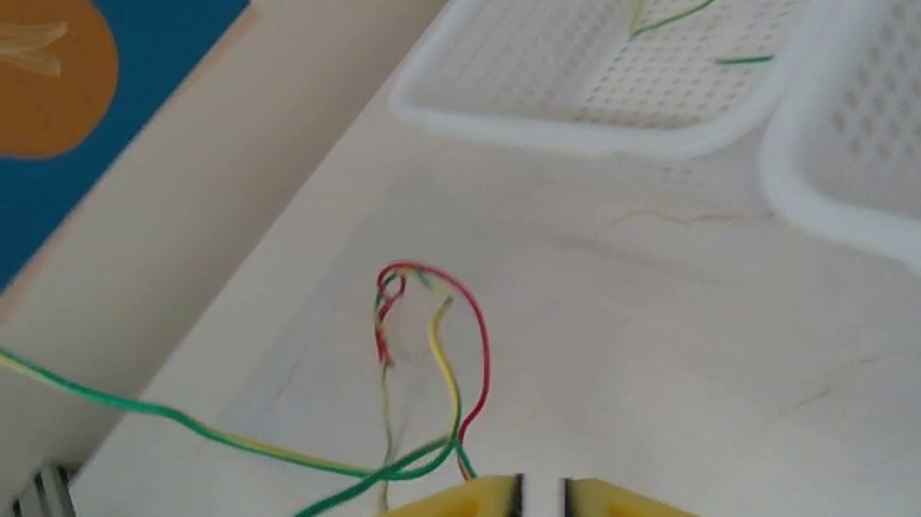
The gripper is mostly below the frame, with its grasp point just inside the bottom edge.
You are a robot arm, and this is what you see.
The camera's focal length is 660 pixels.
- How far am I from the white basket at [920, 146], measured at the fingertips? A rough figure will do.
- 24cm
